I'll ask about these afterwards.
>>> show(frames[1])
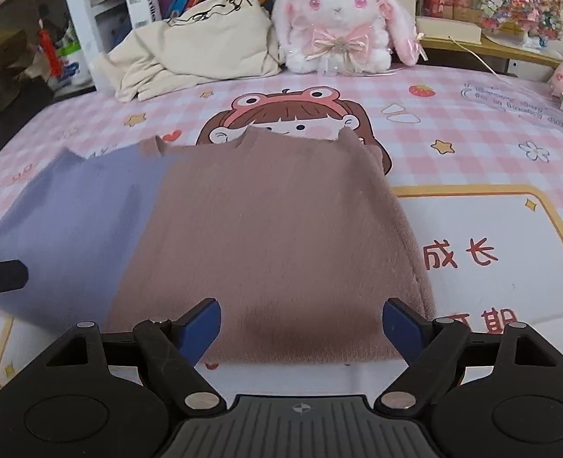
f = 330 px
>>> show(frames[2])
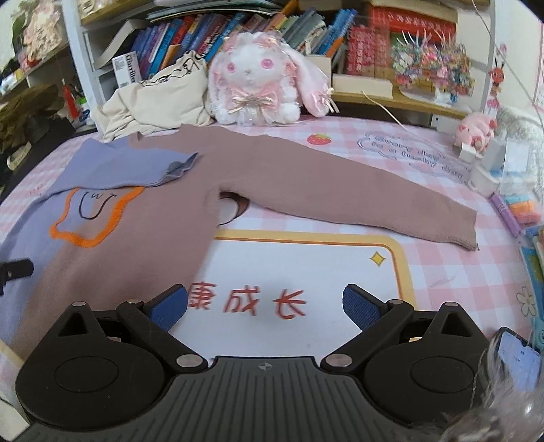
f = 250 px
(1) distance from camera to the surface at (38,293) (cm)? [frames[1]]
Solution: 23.3 cm, roughly.
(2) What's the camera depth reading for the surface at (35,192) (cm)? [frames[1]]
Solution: I'd say 29.5 cm.
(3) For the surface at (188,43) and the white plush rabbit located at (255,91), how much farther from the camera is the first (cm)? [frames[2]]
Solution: Depth difference is 7.0 cm.
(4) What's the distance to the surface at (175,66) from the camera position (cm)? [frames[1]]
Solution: Close to 48.0 cm.
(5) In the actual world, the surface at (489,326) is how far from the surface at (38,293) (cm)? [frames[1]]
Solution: Close to 35.6 cm.
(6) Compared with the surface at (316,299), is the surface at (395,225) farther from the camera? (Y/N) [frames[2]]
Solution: Y.
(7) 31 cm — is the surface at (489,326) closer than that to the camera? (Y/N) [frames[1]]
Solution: Y.
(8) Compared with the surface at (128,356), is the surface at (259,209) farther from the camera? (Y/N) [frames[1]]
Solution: Y.
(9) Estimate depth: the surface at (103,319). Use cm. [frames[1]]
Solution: 20.7 cm, roughly.
